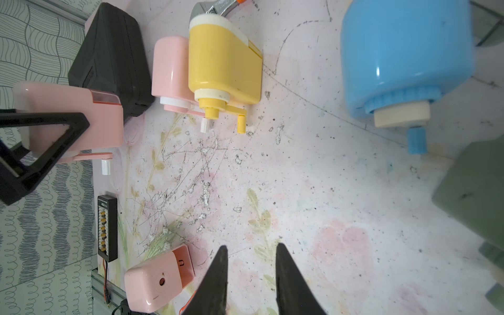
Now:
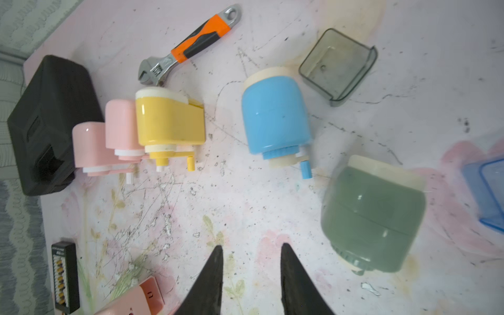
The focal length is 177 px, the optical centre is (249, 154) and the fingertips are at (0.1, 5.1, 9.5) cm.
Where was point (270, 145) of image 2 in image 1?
[392, 80]
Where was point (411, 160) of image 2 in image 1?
out of view
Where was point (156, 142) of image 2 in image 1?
[209, 84]
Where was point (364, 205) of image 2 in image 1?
out of view
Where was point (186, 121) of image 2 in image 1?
[244, 67]
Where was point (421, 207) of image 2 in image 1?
out of view
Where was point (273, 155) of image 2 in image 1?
[389, 101]
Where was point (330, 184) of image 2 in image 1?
[451, 168]
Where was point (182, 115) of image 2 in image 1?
[240, 58]
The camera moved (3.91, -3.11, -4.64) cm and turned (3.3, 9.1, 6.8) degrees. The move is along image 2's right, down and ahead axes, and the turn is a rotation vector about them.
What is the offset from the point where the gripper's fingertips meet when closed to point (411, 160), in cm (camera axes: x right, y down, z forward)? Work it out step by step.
Same point in image 1: out of view, so can't triangulate
Estimated depth ≈ 17.6 cm
Right of the camera ≈ 16.3 cm
Down from the camera ≈ 0.6 cm
From the fingertips = (right, down, depth) - fingertips = (16.3, 0.6, 17.6) - (0.1, 5.1, 9.5) = (16.2, -4.5, 8.1) cm
Would the fingertips close on that exact spot? no
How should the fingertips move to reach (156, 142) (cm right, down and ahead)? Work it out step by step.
Same point in image 1: (209, 84)
Lens distortion: small, but non-square pixels can throw off triangulation
Estimated depth ≈ 20.4 cm
Right of the camera = (x - centre x) × depth / focal length = (156 - 249) × 20.4 / 177 = -10.7 cm
Down from the camera = (y - centre y) × depth / focal length = (142 - 154) × 20.4 / 177 = -1.4 cm
From the fingertips = (right, down, depth) - fingertips = (-10.7, -1.4, 20.4) - (0.1, 5.1, 9.5) = (-10.8, -6.5, 10.9) cm
Would the fingertips close on that exact spot? no
